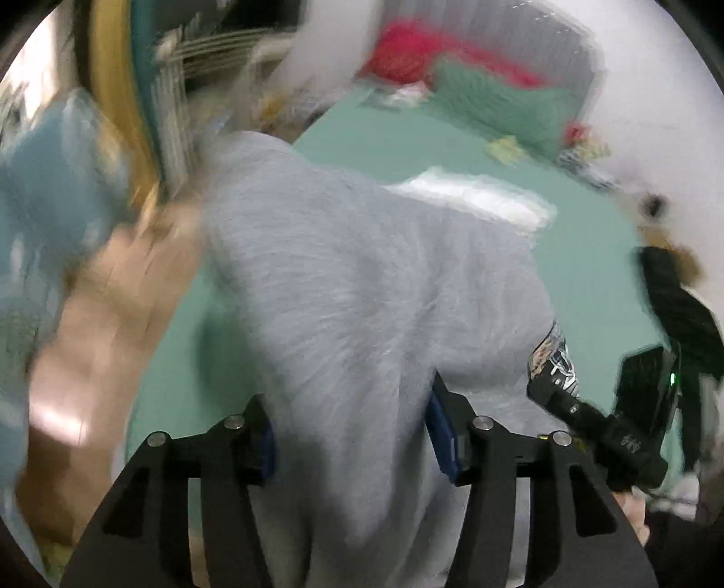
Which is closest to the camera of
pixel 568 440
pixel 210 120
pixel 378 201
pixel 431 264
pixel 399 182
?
pixel 568 440

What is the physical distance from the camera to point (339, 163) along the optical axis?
525 mm

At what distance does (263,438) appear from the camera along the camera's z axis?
71 mm

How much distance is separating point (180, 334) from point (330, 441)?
26.9cm

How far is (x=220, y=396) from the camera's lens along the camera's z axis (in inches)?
9.49

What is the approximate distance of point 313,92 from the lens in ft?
4.793

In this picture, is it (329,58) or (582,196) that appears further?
(329,58)

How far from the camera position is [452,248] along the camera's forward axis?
15.5 centimetres

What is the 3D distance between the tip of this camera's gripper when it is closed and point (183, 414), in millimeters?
216

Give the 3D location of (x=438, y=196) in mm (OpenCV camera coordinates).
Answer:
(129, -163, 424)

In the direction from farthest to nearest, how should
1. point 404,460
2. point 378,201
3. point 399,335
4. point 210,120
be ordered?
point 210,120 > point 378,201 > point 399,335 > point 404,460

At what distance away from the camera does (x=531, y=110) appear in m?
0.787

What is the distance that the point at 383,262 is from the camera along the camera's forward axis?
0.451 ft

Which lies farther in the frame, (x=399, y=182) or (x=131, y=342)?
(x=131, y=342)

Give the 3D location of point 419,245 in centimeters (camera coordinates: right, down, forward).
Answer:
(3.3, -2.8, 15.0)

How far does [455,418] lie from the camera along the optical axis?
7.9cm

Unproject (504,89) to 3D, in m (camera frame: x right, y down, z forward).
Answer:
(0.608, -0.864, 0.811)

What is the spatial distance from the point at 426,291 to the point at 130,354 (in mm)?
901

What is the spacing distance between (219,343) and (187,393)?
0.067 meters

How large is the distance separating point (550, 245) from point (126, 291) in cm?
128.4

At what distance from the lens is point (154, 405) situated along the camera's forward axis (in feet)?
0.713

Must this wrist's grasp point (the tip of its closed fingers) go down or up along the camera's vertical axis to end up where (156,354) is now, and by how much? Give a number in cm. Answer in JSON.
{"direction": "down", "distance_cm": 3.1}

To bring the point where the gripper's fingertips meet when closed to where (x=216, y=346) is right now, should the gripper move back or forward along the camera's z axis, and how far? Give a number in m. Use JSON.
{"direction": "forward", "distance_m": 0.140}

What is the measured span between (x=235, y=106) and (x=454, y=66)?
1.153 meters

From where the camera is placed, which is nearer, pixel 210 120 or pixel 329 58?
pixel 210 120

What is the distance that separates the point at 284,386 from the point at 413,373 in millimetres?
49

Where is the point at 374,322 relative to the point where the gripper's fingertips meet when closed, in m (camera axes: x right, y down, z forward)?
(0.006, -0.024, -0.016)
